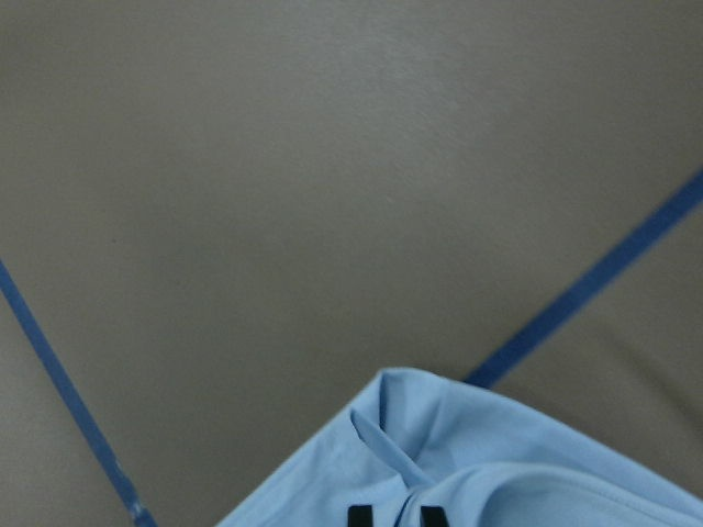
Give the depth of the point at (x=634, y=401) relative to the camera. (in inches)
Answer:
about 8 inches
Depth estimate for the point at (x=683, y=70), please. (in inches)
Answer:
about 9 inches
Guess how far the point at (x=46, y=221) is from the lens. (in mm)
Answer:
about 308 millimeters
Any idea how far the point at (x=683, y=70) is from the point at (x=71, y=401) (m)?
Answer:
about 0.35 meters
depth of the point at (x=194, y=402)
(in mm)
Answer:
about 263 millimeters
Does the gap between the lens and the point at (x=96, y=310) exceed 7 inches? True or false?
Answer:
true
